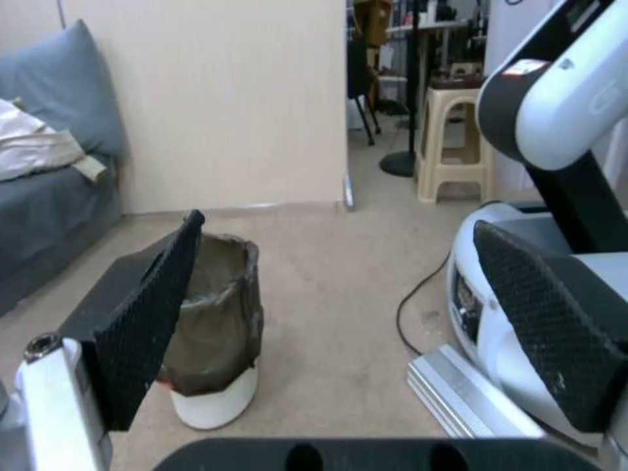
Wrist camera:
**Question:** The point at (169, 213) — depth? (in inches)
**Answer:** 67.3in from the camera.

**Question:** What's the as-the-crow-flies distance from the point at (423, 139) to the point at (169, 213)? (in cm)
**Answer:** Just about 142.9cm.

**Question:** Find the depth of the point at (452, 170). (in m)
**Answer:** The camera is 1.564m from the point at (452, 170).

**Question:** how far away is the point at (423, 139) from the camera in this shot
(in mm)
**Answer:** 1807mm or so.

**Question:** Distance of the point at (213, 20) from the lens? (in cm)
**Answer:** 146.7cm, roughly.

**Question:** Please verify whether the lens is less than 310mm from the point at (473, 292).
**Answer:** No

